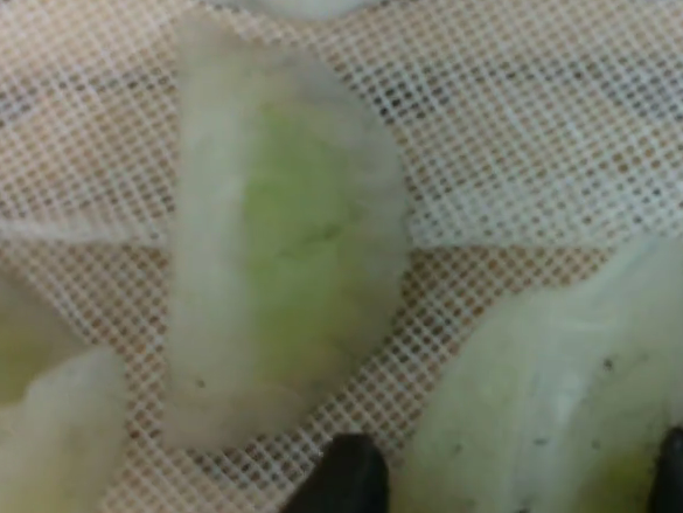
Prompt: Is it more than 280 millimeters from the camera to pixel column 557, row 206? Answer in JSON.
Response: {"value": false}

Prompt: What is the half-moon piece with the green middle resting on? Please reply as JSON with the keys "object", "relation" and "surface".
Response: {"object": "half-moon piece with a green middle", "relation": "on", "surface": "white mesh cloth"}

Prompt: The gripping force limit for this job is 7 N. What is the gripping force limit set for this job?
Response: The gripping force limit is 7 N.

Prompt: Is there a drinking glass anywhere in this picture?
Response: No, there isn't one.

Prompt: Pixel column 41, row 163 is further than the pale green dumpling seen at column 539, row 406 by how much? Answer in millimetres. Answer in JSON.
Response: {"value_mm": 29}

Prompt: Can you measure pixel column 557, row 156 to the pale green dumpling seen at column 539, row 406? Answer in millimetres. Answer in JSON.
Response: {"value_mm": 32}

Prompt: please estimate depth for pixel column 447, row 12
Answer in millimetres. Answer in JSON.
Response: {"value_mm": 127}

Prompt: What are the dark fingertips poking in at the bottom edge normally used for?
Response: They are normally used for gripping and picking things up.

